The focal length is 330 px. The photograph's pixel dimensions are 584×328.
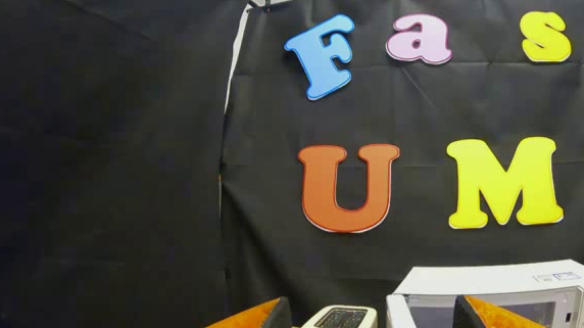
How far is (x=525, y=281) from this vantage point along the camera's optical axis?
42.3cm

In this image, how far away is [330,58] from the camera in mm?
1033

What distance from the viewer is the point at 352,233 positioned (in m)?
0.881

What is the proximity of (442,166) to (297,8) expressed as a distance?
851mm

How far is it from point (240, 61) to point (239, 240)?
0.678 m

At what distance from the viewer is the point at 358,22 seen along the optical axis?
1.034 m

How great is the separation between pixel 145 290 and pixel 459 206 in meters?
0.894

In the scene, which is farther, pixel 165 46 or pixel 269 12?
pixel 269 12

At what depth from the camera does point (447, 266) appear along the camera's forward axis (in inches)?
29.94

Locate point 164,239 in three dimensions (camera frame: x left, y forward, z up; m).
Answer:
(0.362, 0.836, -0.228)

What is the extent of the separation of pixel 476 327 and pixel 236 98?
3.462ft

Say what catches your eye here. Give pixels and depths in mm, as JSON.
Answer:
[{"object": "white microwave", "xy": [520, 294], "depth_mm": 373}]

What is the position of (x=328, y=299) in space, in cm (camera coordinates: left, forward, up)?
(-8.2, 86.0, -44.0)

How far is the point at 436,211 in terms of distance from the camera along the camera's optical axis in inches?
31.98

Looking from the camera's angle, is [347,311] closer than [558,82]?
Yes

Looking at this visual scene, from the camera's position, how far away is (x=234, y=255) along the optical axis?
98.0 centimetres

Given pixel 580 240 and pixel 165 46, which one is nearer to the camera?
pixel 580 240

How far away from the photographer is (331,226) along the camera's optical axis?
0.900 meters
